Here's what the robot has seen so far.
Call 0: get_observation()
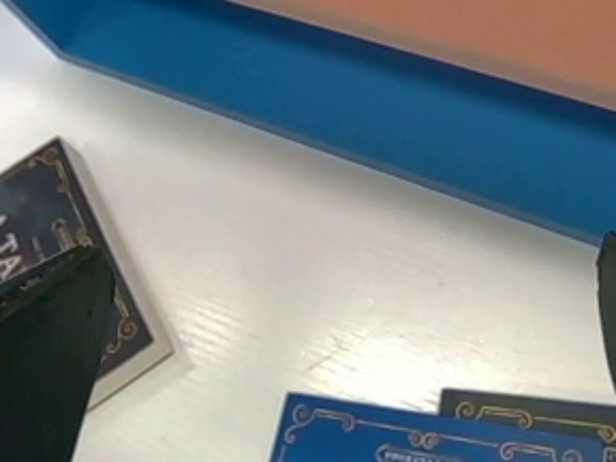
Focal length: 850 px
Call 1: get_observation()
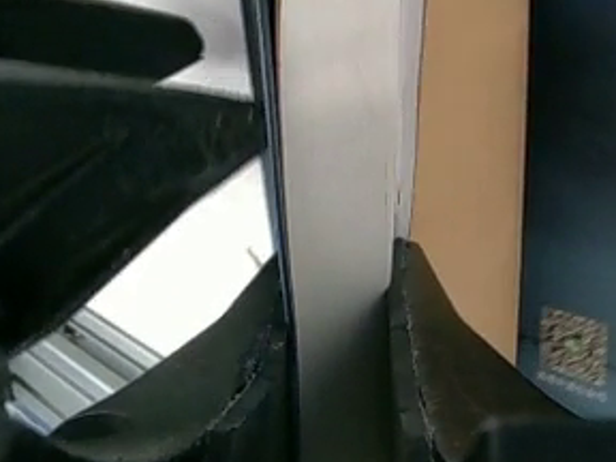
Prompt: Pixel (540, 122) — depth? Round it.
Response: 21 cm

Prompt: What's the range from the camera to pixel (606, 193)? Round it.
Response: 20 cm

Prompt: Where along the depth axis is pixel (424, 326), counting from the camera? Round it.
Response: 10 cm

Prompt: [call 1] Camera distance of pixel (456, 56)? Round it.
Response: 17 cm

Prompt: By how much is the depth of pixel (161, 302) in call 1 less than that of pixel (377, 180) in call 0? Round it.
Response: 6 cm

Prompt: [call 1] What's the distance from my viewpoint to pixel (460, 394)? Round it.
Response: 8 cm

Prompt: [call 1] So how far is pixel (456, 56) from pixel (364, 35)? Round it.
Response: 8 cm

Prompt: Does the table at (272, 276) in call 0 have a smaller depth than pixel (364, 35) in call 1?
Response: nope

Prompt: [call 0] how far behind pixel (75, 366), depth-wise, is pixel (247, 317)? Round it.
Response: 29 cm

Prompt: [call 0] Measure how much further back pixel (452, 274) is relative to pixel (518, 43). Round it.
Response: 13 cm

